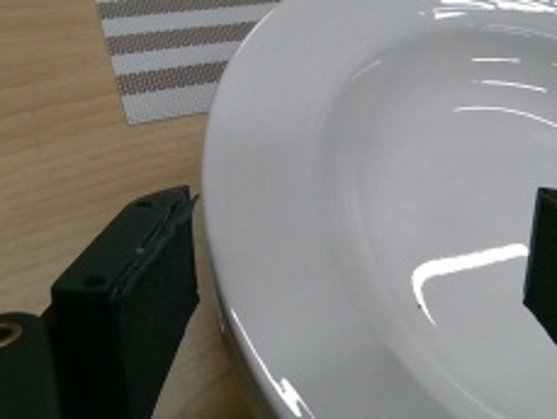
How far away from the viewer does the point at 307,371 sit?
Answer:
105 millimeters
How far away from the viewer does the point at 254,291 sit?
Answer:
112 millimeters
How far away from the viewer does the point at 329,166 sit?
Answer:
141 millimeters
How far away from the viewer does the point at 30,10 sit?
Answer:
221 millimeters
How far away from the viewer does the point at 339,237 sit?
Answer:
131 millimeters
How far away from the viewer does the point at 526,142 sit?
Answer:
182 millimeters
